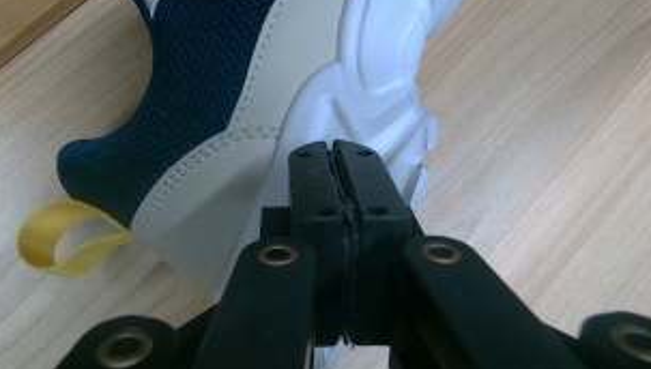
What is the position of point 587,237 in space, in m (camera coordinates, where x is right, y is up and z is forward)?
(0.113, -0.023, 0.206)

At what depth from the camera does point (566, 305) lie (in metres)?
0.199

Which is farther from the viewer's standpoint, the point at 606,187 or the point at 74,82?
the point at 606,187

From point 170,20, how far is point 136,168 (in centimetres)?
4.0

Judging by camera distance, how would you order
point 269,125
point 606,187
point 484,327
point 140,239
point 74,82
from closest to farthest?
point 484,327 → point 269,125 → point 140,239 → point 74,82 → point 606,187

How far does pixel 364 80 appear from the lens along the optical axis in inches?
4.36

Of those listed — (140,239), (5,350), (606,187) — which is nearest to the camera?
(140,239)

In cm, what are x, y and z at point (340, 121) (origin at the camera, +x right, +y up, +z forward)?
(0.3, 1.5, 11.0)

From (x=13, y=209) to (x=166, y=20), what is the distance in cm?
10.7

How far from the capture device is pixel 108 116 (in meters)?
0.183

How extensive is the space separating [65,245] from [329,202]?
12.5cm

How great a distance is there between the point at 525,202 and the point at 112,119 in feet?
0.576

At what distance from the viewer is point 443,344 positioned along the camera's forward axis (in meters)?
0.064

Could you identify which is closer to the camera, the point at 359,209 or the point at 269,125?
the point at 359,209

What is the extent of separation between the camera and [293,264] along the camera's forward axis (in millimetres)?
75

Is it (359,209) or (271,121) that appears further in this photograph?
(271,121)

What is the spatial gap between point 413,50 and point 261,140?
0.044 m

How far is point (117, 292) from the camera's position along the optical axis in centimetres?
17.2

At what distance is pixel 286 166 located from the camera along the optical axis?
0.352ft

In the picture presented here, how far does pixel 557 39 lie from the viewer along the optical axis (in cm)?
22.1

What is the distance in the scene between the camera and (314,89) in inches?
4.44

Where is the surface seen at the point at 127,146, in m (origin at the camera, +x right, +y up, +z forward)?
(-0.053, 0.010, 0.123)

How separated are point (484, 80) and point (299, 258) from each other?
16.5cm
